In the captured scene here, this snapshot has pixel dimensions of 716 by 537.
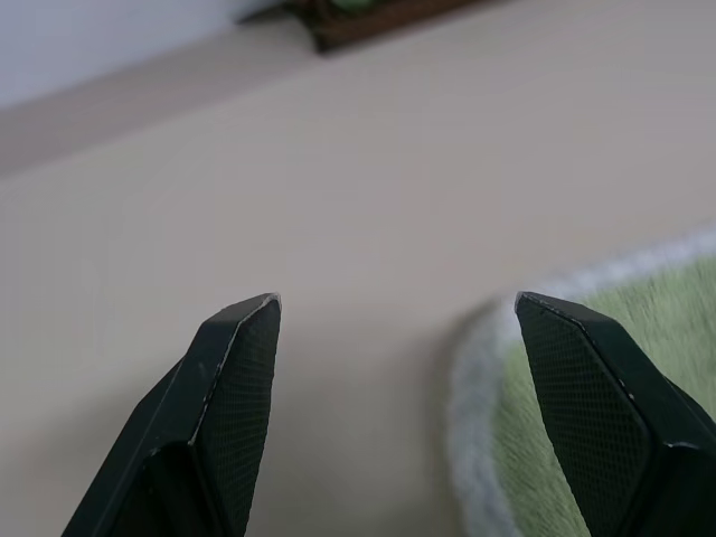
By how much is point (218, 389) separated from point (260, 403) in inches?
0.74

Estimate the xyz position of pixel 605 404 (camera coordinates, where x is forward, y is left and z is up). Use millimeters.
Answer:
(67, -38, -21)

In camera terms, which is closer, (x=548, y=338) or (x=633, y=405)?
(x=633, y=405)

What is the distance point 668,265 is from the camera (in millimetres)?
129

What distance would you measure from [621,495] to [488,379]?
53 millimetres

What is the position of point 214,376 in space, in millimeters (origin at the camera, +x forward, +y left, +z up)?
(65, 21, -16)

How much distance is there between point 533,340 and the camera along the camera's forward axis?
0.095 meters

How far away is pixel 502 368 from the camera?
0.384ft

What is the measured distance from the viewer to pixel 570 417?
3.08 inches

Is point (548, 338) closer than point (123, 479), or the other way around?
point (123, 479)

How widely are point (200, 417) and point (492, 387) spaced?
3.10 inches

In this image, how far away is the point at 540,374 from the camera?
0.303 ft

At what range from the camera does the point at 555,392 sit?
85 millimetres

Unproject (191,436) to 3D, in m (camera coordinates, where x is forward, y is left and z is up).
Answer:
(0.058, 0.022, -0.022)

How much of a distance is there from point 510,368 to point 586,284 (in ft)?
0.122

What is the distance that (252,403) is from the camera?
3.07 inches

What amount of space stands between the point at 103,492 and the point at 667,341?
132 mm

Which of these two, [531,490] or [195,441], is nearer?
[195,441]

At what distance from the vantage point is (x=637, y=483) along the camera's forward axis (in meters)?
0.061

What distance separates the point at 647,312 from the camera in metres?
0.122
